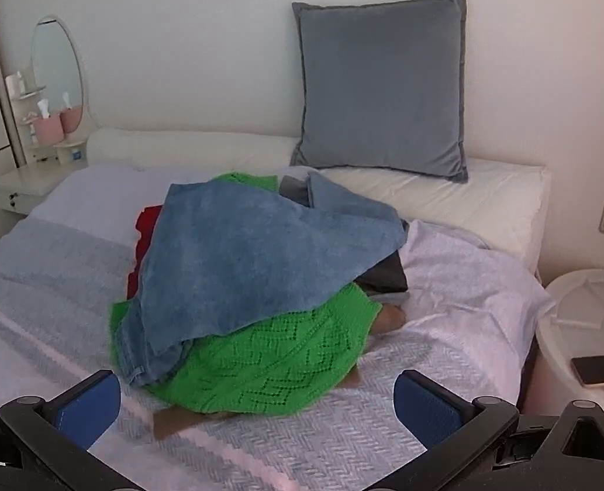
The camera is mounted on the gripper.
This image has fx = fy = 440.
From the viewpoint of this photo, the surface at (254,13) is one thousand fifty-five millimetres away.
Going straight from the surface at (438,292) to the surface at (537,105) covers five hundred millimetres.
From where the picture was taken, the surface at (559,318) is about seven hundred sixty-five millimetres away.
